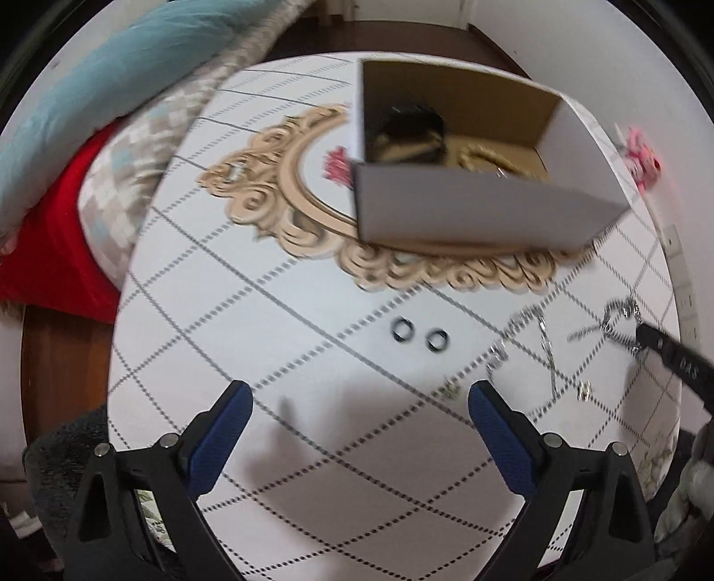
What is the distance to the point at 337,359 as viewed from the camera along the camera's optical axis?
15.5 cm

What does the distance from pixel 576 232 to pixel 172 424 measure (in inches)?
12.16

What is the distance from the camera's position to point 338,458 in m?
0.139

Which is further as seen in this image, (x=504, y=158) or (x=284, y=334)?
(x=504, y=158)

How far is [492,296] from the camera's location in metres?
0.161

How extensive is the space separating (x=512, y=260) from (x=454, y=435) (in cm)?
12.1

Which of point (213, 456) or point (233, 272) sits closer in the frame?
point (213, 456)

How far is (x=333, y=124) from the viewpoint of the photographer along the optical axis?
209mm

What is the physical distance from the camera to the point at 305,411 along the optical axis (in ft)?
0.482

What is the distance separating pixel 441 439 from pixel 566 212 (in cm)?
15.3

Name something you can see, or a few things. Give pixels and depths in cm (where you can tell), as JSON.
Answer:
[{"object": "box", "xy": [469, 219], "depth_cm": 14.3}, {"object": "black band", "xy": [413, 123]}, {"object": "rings", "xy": [432, 343]}]

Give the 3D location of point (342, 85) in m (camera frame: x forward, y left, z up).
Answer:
(0.229, 0.018, 0.238)

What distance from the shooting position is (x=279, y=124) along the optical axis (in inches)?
8.37

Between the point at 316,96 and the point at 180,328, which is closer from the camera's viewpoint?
the point at 180,328

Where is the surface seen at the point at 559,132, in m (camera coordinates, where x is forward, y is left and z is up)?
(0.153, -0.173, 0.148)

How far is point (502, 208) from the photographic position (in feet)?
0.419

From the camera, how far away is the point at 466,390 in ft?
0.481

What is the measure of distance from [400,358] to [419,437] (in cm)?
4.8
